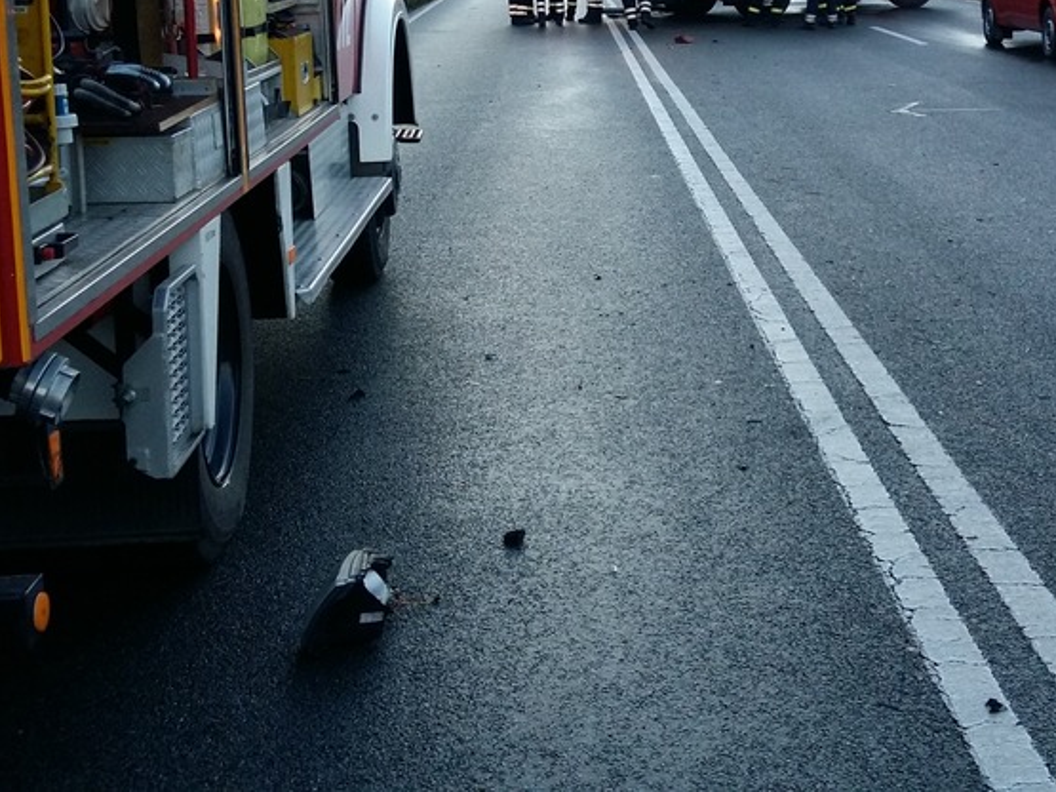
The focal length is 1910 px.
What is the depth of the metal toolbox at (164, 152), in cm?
461.3
